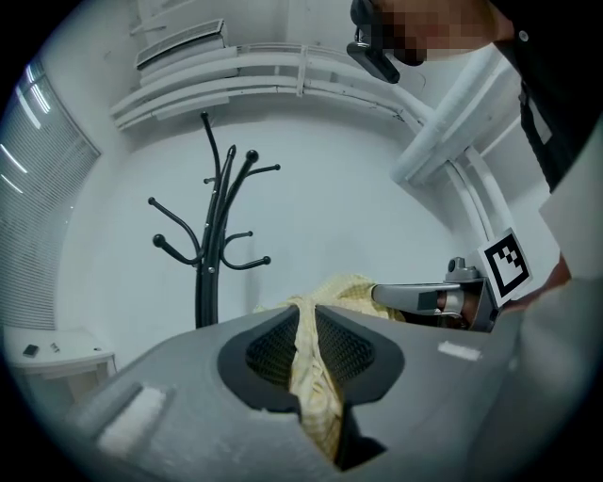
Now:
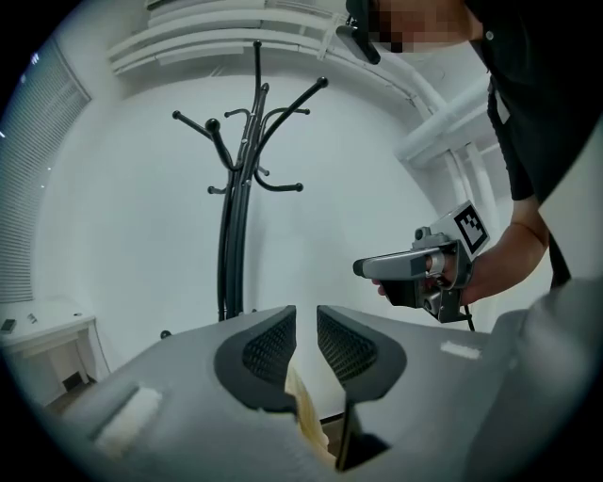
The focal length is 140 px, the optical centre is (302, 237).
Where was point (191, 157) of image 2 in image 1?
[188, 211]
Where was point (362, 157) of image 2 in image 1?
[355, 188]
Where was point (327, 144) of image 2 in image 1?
[316, 182]
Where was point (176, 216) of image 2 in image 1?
[176, 268]
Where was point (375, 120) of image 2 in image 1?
[367, 144]
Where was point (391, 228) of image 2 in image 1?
[395, 261]
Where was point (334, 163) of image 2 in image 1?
[324, 201]
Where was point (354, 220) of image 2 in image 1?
[351, 260]
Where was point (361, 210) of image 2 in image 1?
[358, 247]
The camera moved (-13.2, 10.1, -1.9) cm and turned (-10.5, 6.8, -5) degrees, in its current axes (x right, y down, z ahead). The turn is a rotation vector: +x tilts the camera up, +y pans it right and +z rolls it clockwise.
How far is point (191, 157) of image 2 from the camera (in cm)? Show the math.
Same point in image 1: (188, 211)
Lens distortion: too large to triangulate
Depth by eye ≈ 59.9 cm
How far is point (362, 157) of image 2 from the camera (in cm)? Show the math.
Same point in image 1: (355, 188)
Lens distortion: too large to triangulate
Depth by eye ≈ 86.8 cm
